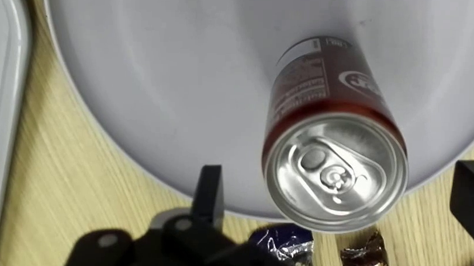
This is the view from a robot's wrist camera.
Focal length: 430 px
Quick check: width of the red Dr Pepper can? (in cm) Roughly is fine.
5 cm
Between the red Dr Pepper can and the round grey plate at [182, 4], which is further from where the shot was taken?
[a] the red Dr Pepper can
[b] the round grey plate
[b] the round grey plate
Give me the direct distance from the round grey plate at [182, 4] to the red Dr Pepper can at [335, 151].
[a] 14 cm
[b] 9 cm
[a] 14 cm
